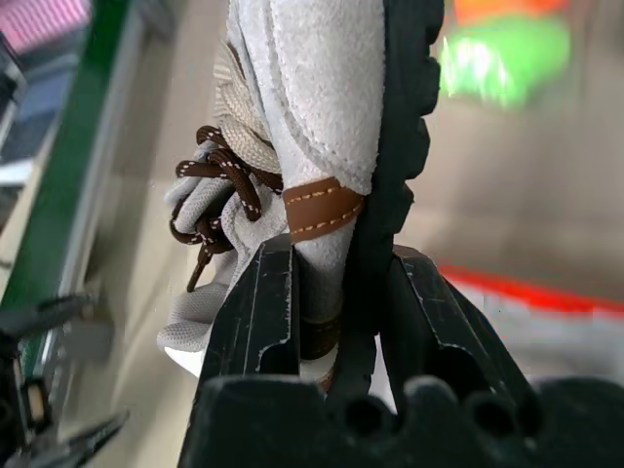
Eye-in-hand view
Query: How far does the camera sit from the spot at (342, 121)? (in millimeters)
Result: Roughly 67 mm.
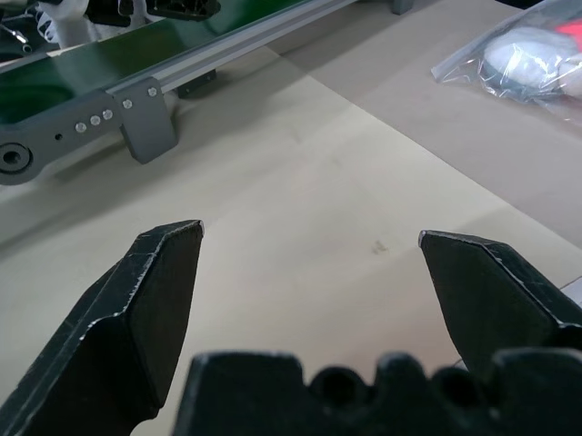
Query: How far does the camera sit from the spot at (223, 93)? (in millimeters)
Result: Roughly 384 mm.
